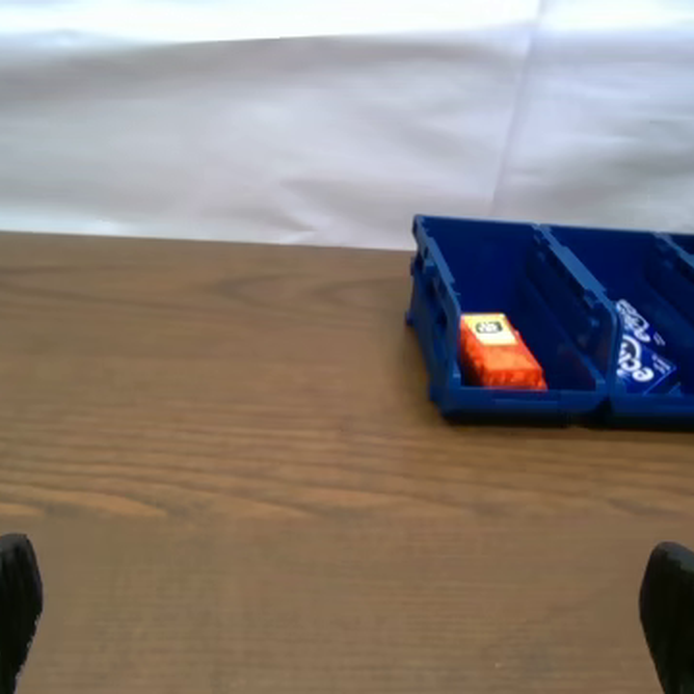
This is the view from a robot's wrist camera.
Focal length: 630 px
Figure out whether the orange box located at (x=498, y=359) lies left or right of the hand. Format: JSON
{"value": "right"}

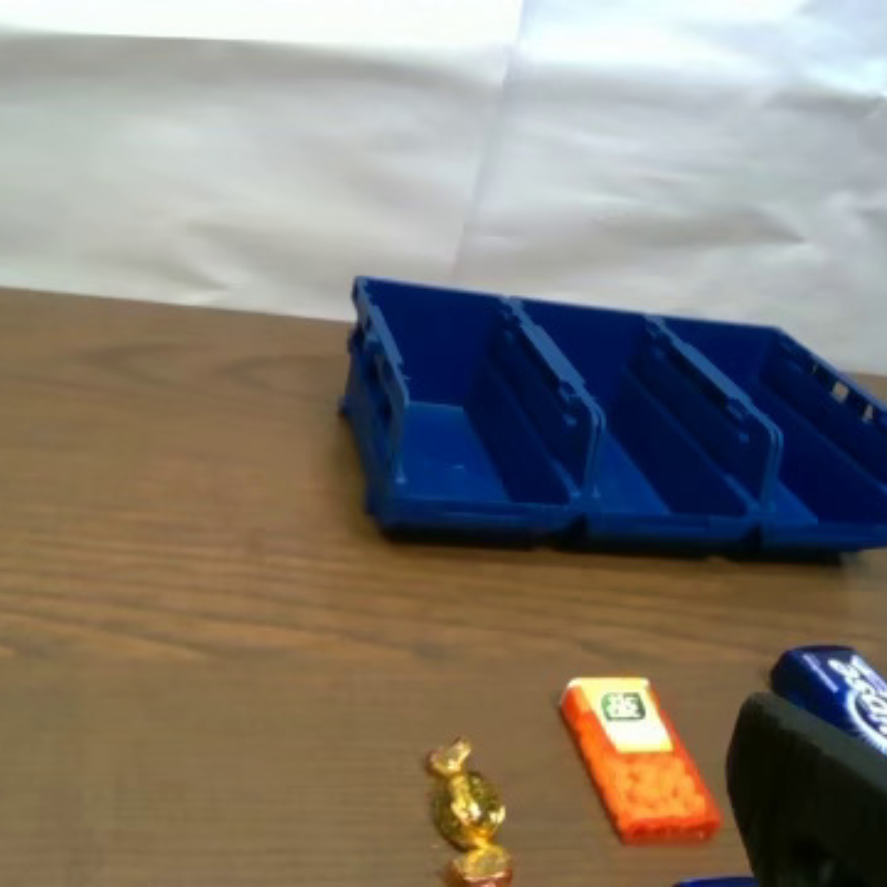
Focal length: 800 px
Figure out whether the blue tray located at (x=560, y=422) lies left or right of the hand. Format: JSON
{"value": "right"}

